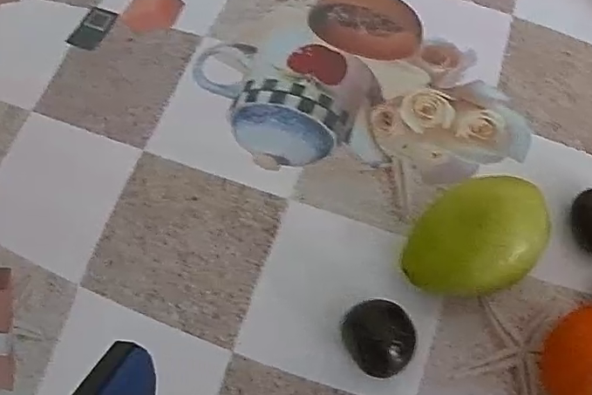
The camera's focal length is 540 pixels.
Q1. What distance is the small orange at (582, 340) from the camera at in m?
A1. 0.163 m

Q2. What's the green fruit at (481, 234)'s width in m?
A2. 0.048 m

